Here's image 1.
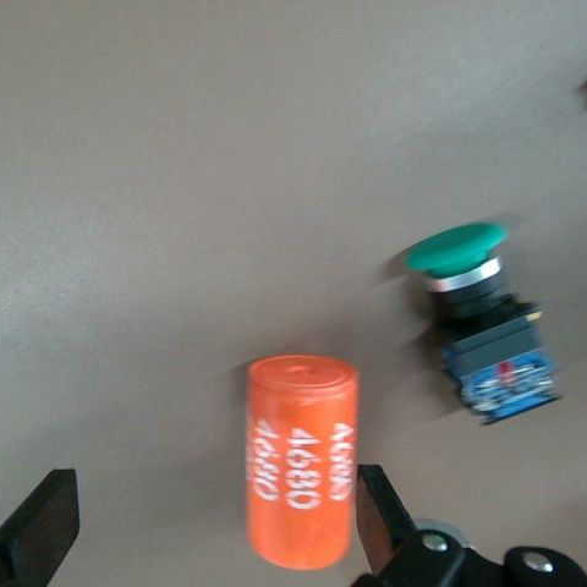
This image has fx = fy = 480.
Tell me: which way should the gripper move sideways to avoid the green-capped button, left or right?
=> Left
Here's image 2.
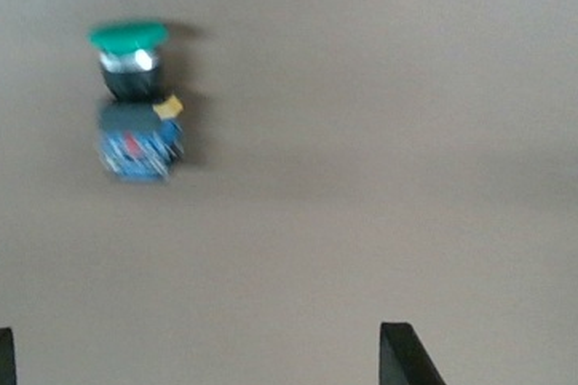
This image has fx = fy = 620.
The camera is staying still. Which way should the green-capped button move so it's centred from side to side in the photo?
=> Right
